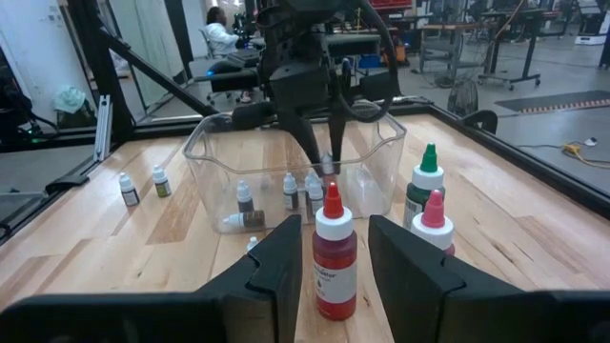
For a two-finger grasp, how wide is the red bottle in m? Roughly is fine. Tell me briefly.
Best guess: 0.03 m.
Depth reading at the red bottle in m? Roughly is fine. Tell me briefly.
0.23 m, roughly.
